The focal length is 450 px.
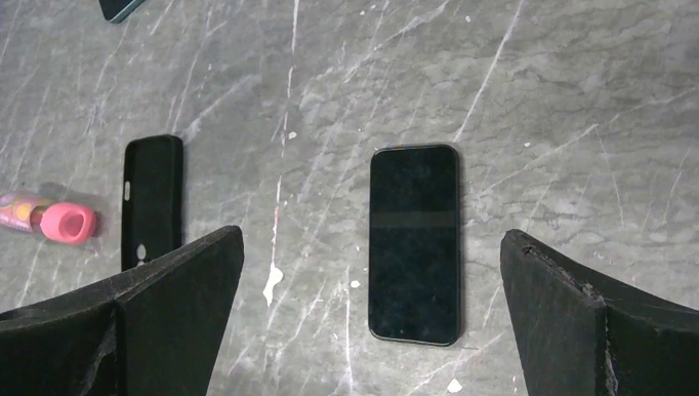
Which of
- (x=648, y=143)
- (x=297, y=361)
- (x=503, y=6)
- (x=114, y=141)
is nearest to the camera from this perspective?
(x=648, y=143)

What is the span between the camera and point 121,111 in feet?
1.693

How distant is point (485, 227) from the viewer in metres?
0.316

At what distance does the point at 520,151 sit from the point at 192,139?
0.320 metres

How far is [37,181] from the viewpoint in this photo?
0.586 metres

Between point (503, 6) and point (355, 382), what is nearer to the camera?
point (503, 6)

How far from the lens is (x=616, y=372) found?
7.1cm

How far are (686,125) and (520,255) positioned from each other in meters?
0.221

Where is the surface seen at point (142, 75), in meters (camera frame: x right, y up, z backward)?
(-0.225, 0.135, -0.502)

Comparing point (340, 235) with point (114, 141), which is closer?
point (340, 235)

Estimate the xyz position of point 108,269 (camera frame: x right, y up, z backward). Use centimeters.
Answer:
(-26.3, -7.7, -51.2)

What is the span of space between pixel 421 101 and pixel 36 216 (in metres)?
0.441

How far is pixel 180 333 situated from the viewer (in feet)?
0.365

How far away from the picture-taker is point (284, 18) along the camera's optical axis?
1.356 feet

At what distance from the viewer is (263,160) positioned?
0.415 m

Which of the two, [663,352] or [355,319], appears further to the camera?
[355,319]

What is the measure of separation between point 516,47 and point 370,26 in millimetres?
124

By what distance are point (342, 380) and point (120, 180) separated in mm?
330

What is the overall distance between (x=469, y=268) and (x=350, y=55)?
0.202 m

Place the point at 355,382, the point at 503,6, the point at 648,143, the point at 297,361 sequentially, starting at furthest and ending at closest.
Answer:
the point at 297,361
the point at 355,382
the point at 503,6
the point at 648,143

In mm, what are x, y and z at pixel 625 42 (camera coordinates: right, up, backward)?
(184, 103, -276)

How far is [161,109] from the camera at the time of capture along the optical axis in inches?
19.07

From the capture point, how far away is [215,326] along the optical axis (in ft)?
0.435
